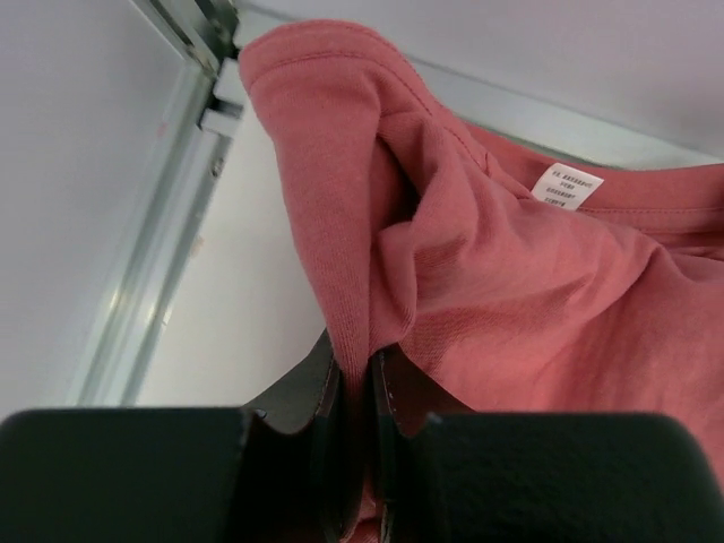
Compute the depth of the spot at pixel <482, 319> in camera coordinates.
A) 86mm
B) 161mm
B) 161mm
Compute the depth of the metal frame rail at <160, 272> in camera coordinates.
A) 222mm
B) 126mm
A) 222mm
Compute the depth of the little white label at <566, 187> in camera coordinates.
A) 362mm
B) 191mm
B) 191mm
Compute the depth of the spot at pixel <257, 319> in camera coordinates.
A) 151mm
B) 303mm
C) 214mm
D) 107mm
C) 214mm
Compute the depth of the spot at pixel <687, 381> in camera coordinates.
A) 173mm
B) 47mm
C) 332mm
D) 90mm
A) 173mm
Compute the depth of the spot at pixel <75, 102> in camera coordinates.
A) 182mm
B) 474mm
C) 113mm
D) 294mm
A) 182mm
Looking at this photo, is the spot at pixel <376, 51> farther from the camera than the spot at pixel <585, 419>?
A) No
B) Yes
B) Yes
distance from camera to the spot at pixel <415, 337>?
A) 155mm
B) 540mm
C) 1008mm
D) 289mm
A) 155mm
